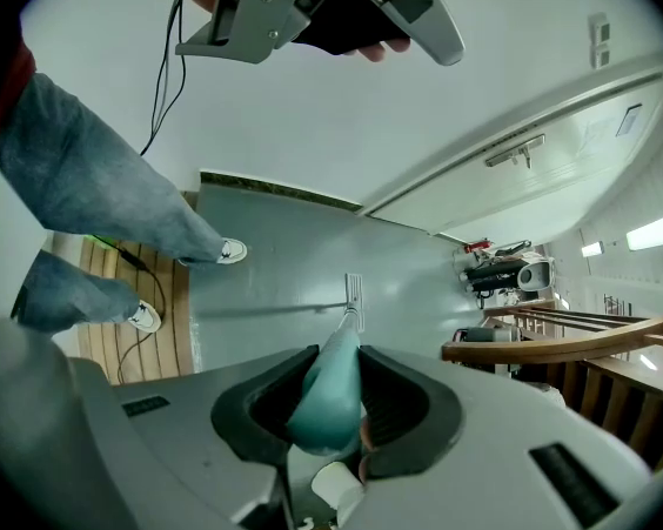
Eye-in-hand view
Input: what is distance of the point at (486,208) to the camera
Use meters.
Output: 1.527 meters
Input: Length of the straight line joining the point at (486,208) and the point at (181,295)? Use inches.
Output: 108.5 inches
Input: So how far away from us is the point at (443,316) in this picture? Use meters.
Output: 1.929 meters
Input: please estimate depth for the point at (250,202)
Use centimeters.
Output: 101.3 centimeters
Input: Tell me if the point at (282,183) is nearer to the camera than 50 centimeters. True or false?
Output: false
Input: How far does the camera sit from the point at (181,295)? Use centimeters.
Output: 82.8 centimeters
